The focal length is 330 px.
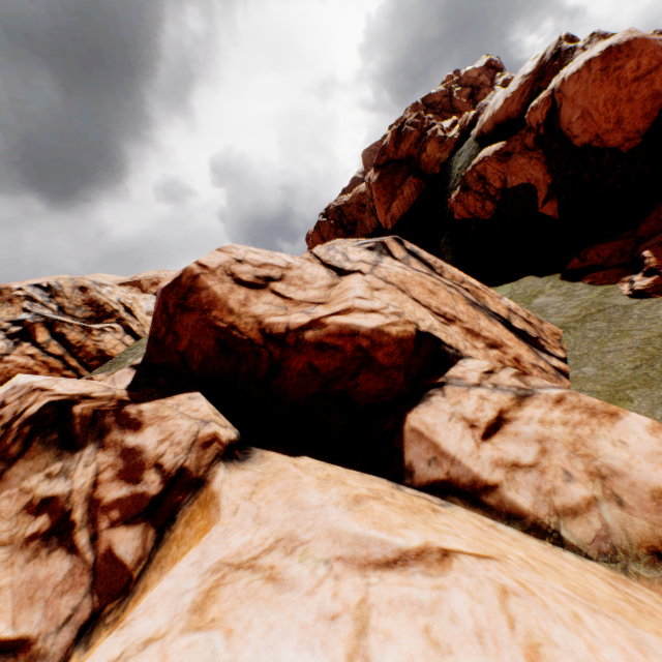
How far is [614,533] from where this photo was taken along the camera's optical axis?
405 centimetres

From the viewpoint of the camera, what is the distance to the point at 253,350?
7.23m

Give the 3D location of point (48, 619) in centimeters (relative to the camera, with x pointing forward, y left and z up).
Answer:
(408, 349, -355)

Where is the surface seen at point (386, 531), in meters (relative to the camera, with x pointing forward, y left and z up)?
(3.39, -0.57, -2.05)

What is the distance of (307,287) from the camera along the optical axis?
894 cm

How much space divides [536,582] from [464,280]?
34.7 ft

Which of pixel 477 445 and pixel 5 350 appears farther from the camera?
pixel 5 350

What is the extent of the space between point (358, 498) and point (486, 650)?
2159mm

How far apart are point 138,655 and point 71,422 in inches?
186

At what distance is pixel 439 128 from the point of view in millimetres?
35531

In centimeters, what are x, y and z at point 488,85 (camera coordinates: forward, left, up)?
(7594, -3619, 5636)

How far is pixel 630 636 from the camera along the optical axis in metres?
2.36

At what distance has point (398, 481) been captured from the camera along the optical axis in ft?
19.7

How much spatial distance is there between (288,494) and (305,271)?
632cm

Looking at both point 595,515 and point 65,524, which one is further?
point 65,524

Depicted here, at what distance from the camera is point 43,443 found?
5.62 meters

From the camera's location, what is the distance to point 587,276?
15.4 m

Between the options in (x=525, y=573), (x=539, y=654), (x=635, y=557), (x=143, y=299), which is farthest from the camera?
(x=143, y=299)

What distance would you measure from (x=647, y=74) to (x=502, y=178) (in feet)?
26.3

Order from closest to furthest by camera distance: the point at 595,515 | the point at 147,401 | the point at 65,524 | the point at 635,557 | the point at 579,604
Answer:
the point at 579,604 < the point at 635,557 < the point at 595,515 < the point at 65,524 < the point at 147,401

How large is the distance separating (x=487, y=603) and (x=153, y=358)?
759 cm

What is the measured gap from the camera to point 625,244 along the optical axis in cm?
1524

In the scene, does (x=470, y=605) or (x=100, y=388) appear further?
(x=100, y=388)
